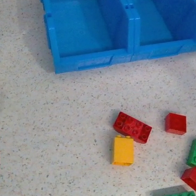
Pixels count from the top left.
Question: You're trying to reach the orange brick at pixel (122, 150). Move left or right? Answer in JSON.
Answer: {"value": "right"}

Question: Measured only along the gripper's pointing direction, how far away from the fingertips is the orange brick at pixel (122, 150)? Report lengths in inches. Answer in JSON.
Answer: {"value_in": 7.1}

